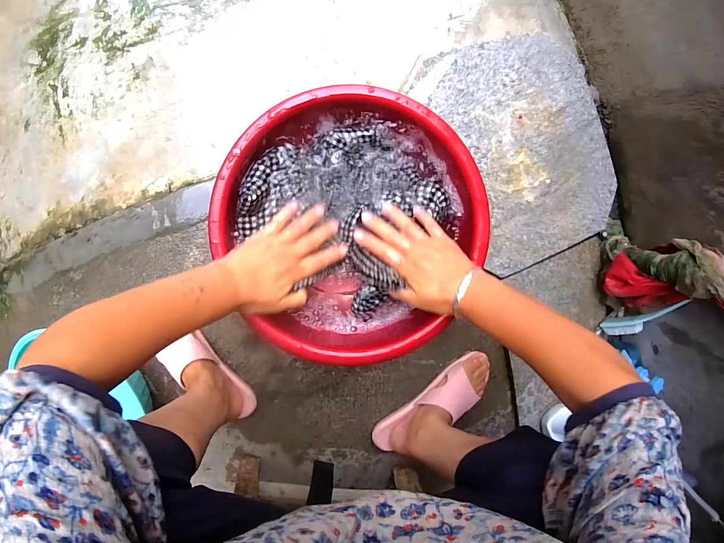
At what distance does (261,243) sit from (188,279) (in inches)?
4.68

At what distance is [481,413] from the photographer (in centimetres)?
68.5

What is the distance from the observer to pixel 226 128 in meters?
0.576

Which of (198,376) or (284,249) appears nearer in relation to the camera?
(284,249)

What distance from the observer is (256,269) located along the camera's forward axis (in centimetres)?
40.8

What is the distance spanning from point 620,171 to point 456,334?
0.480m

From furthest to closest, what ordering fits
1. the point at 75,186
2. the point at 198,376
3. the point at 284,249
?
the point at 75,186 → the point at 198,376 → the point at 284,249

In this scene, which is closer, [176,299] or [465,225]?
[176,299]

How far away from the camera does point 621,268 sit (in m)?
0.550

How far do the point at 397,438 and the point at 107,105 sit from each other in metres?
0.842

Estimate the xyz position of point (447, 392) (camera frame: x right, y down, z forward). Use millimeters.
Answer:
(151, 210, 604)

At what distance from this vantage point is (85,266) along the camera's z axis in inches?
20.95

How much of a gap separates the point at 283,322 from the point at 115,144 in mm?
473

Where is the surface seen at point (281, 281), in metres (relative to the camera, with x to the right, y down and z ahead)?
(-0.094, 0.012, 0.427)

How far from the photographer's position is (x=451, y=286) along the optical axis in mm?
424

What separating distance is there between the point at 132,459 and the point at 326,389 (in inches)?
17.30

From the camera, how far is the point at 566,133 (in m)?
0.576

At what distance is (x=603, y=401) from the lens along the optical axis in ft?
0.867

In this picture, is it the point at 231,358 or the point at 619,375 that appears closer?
the point at 619,375

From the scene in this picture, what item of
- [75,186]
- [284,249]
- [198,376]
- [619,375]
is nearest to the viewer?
[619,375]

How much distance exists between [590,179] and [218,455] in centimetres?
92.4

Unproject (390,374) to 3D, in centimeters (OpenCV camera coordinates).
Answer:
(5.3, 18.4, 64.1)

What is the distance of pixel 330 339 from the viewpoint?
54.5cm
